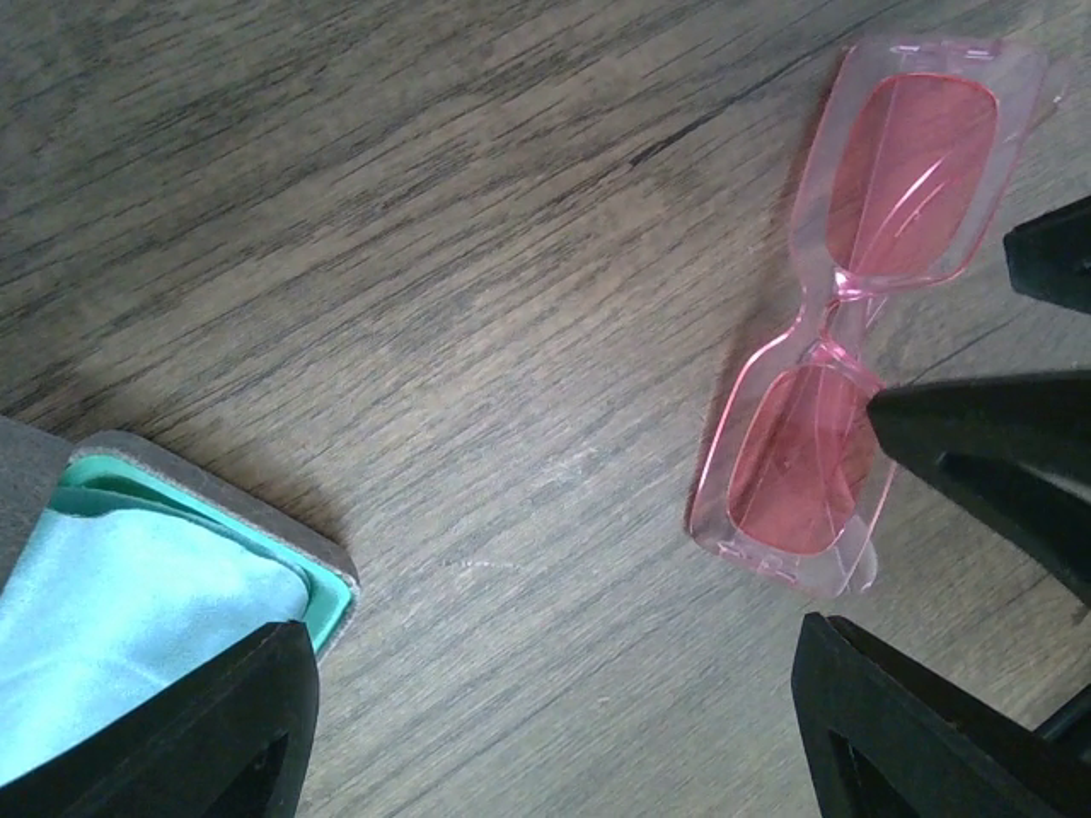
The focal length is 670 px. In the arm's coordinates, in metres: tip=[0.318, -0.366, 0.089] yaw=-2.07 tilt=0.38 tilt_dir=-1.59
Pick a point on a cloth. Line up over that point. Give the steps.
Cloth: at (120, 600)
Going straight down, the gripper lands at: (449, 476)
Offset right in the picture ≈ -0.075 m
Offset up in the picture ≈ -0.018 m
Picture right, in the arm's axes = (cos(yaw), sin(yaw)) = (cos(-2.07), sin(-2.07)) = (-0.479, -0.878)
Picture up, in the arm's axes = (-sin(yaw), cos(yaw)) = (0.878, -0.479)
Move = offset right · picture right + offset up · picture up = -0.075 · (-0.479, -0.878) + (-0.018) · (0.878, -0.479) = (0.020, 0.074) m
Target = tip + move = (0.318, -0.366) + (0.020, 0.074) = (0.338, -0.292) m
Length of the move = √(0.020² + 0.074²) = 0.077 m
Lined up before moving (within 0.02 m)? 0.077 ≥ 0.02, so no
